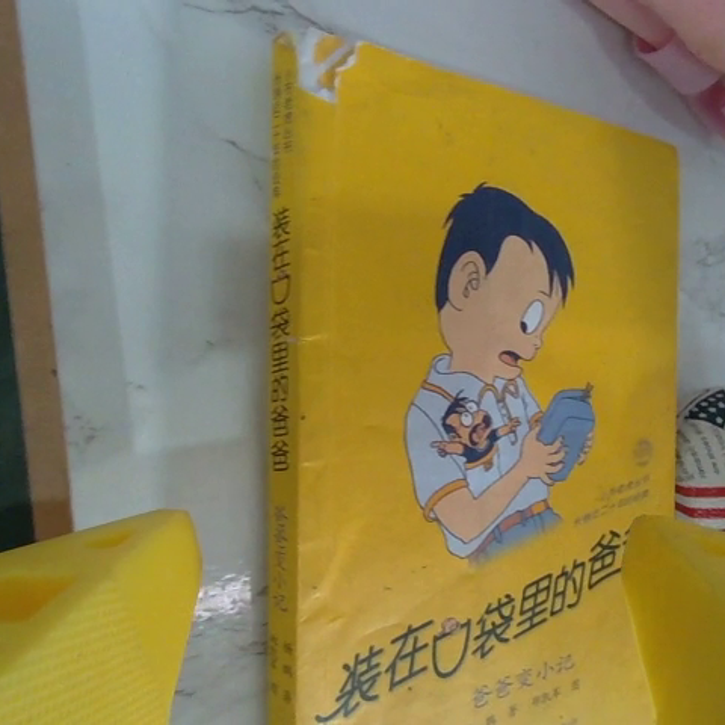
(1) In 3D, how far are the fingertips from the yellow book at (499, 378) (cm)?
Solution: 7.7
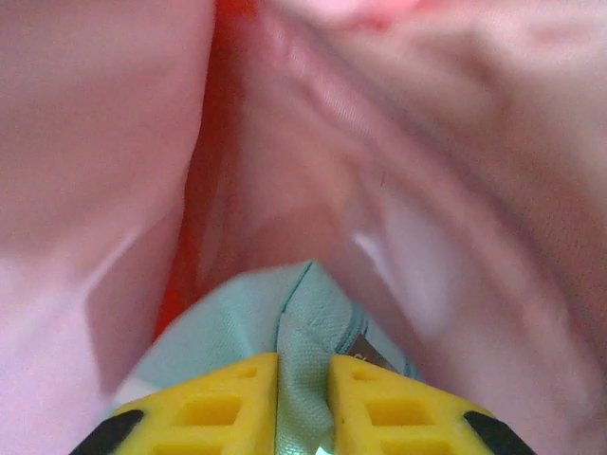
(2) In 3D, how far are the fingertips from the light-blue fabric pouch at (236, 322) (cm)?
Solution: 2.2
